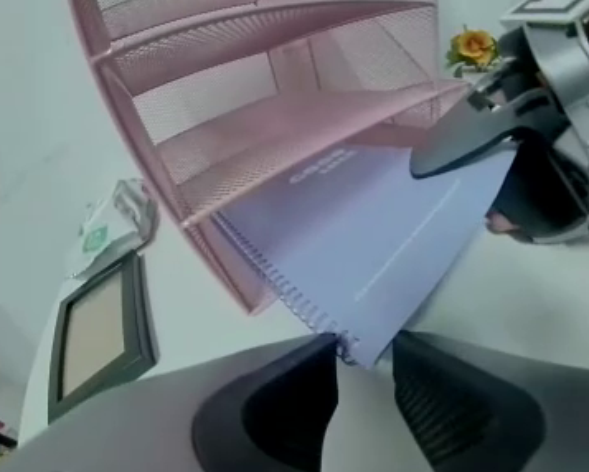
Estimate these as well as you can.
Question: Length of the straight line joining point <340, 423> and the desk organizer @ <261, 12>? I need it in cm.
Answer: 19.4 cm

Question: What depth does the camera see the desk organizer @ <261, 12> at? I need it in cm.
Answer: 9.3 cm

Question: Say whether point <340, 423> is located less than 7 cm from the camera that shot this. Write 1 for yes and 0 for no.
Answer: 0

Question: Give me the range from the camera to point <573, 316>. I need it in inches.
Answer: 3.2 in

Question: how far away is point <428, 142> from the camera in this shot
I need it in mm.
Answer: 150 mm

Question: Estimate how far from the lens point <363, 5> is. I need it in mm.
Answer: 119 mm

